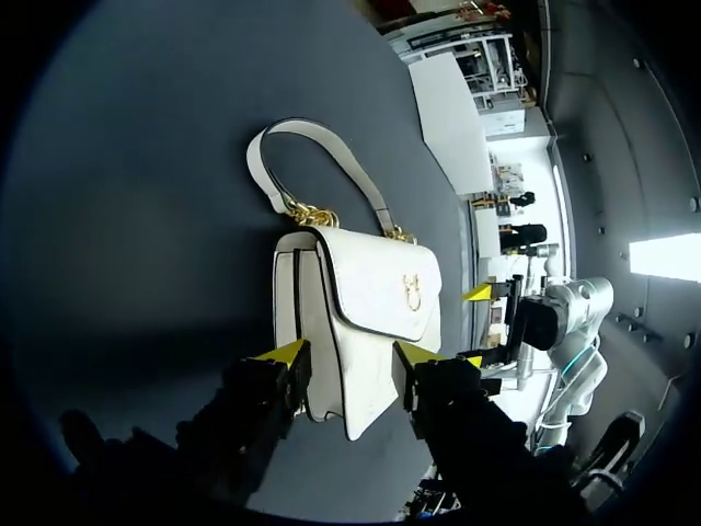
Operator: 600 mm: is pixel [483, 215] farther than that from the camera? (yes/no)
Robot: Yes.
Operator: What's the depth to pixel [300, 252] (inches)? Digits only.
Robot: 5.4
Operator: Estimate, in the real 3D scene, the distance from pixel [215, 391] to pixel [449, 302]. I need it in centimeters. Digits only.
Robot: 57.4
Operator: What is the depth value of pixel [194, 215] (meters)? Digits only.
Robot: 0.111
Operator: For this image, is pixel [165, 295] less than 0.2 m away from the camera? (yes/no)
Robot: Yes.
